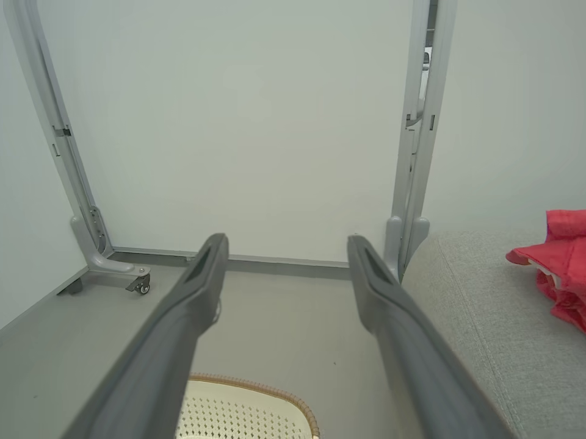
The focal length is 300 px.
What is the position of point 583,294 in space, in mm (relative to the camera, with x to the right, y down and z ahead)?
(258, 67, 271)

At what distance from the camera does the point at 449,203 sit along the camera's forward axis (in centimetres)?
78.5

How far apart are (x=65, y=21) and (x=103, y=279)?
2.501 ft

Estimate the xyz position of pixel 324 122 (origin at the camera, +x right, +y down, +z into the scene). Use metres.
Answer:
(0.078, -0.244, 0.755)

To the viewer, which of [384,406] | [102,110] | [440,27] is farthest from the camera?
[102,110]

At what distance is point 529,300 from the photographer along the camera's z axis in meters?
0.345

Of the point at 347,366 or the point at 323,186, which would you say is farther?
the point at 323,186

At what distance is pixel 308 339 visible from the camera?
74.3 cm

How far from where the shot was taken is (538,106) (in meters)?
0.667

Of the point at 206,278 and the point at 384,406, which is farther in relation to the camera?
the point at 384,406

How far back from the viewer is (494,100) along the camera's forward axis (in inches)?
26.68

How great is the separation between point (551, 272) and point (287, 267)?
0.775 metres

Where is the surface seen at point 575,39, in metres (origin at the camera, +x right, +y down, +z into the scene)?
(0.574, -0.366, 0.608)

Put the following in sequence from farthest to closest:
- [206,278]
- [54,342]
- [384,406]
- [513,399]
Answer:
[54,342], [384,406], [513,399], [206,278]

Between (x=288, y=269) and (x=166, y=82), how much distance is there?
665 mm

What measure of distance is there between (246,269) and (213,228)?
0.190 meters

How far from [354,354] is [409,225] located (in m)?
0.363

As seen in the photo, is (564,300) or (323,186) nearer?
(564,300)

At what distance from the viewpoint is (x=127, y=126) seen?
839 mm

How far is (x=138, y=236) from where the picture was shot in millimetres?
999

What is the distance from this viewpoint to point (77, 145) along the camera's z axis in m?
0.888

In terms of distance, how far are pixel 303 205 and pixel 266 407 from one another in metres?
0.516

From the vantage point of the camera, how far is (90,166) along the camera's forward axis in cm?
91.4
